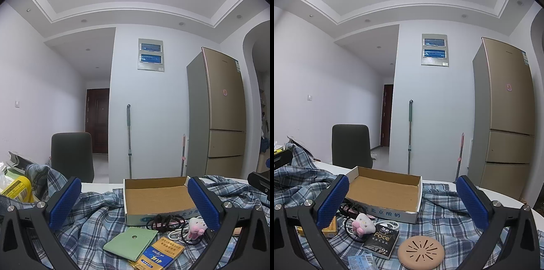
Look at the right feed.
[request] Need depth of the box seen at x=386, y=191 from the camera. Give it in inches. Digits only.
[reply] 14.6
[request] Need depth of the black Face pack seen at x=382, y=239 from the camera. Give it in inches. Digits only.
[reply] 6.5
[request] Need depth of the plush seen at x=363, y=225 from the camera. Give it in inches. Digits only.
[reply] 6.9
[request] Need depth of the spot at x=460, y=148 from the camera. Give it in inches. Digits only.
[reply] 53.5
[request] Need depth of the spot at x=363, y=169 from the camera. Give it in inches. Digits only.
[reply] 17.3
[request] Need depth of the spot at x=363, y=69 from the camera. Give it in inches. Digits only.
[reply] 112.6
